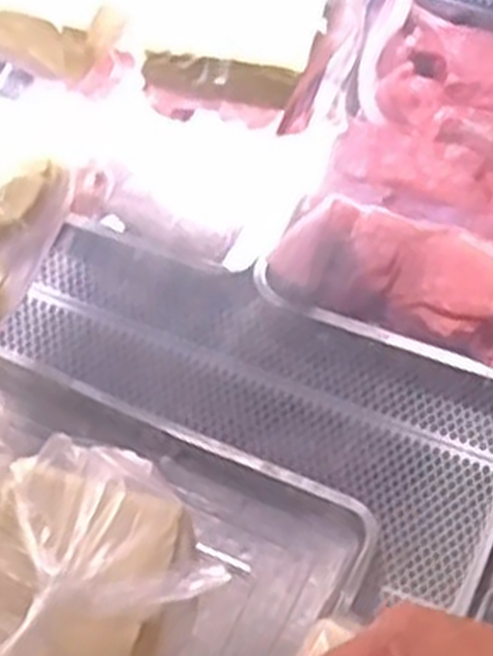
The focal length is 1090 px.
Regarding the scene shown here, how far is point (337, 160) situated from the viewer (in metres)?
1.121

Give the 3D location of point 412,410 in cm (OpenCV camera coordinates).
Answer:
(16.1, 8.0, 105.5)

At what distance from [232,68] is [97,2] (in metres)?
0.105

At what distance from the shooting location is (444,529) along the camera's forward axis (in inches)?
38.85

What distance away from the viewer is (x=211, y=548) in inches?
39.37

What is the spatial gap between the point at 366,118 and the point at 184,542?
2.157 ft

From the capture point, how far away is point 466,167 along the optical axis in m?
1.091

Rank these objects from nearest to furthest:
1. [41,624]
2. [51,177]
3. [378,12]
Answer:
[41,624]
[51,177]
[378,12]

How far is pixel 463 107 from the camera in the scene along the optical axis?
3.691 feet

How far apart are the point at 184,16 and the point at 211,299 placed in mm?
369

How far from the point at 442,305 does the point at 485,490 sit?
0.595 feet

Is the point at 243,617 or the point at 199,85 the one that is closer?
the point at 199,85

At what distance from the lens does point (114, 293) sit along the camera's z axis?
44.46 inches

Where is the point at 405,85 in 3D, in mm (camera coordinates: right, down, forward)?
(162, -242, 1142)

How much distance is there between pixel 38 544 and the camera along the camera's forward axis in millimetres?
584

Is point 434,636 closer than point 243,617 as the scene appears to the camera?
Yes

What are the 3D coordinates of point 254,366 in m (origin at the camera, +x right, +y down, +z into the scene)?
(0.008, 0.039, 1.086)

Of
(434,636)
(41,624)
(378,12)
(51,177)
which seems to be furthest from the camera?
(378,12)

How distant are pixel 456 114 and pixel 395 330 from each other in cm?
21.9

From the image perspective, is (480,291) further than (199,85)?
Yes

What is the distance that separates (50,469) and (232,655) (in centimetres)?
40.1

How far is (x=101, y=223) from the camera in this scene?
109.2cm

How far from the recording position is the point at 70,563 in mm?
577
